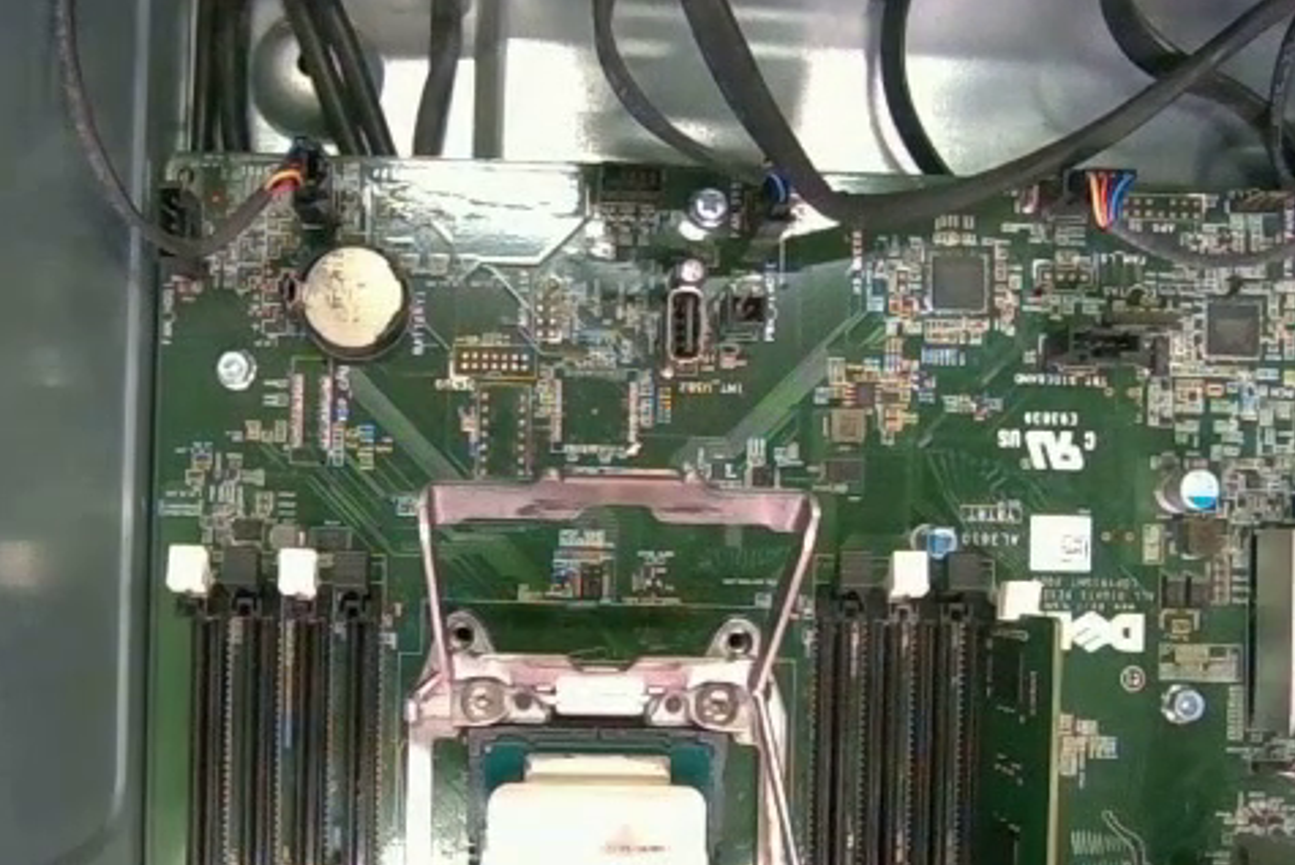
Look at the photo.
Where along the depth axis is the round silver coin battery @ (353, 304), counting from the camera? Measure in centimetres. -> 21.3cm
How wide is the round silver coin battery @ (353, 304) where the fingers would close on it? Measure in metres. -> 0.021m
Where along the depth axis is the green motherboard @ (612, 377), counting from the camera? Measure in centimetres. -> 22.1cm
